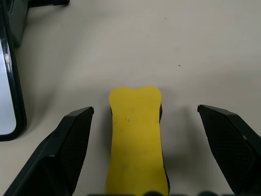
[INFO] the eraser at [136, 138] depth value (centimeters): 9.5
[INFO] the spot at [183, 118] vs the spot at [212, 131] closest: spot at [212, 131]
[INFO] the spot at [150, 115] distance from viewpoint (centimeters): 10.1
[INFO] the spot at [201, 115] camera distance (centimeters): 9.6
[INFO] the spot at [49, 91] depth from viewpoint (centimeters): 12.9
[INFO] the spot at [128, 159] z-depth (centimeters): 8.8
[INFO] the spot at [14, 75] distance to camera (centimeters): 10.2
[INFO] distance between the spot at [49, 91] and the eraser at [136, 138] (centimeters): 8.2
